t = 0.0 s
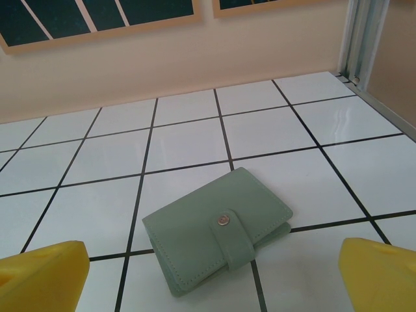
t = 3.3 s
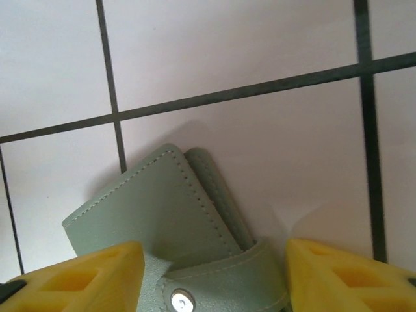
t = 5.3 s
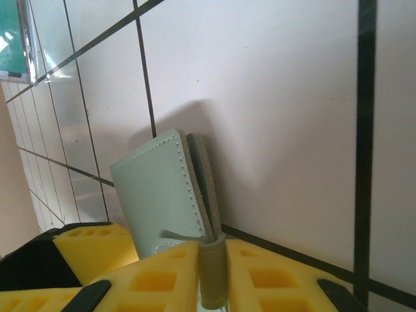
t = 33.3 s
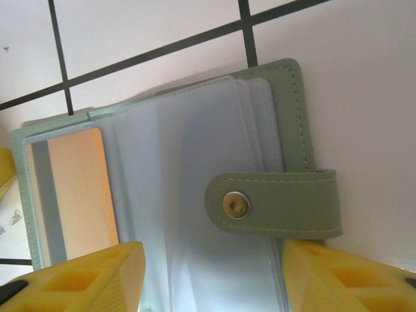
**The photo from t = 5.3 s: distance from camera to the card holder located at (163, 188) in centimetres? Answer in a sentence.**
From the look of it, the card holder located at (163, 188) is 11.0 cm from the camera.

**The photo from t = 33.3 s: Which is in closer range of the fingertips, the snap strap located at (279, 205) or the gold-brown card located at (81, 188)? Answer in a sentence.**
Between the snap strap located at (279, 205) and the gold-brown card located at (81, 188), the end effector is closest to the snap strap.

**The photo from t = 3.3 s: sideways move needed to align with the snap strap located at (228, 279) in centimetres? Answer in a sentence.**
The arm's lateral step to align the jaws with the snap strap located at (228, 279) is 0.5 cm right.

